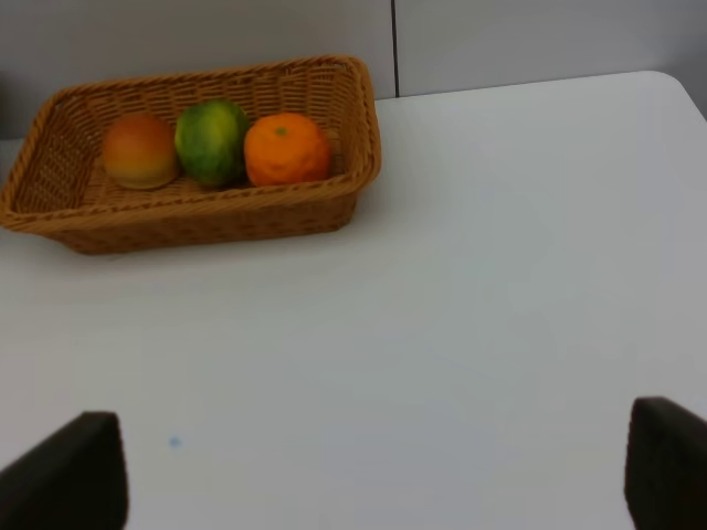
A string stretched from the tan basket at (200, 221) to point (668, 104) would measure 44.0 cm.
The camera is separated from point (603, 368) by 43.5 cm.
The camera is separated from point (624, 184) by 55.2 cm.
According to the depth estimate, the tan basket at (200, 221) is 51.0 cm from the camera.
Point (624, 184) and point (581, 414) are 22.7 cm apart.
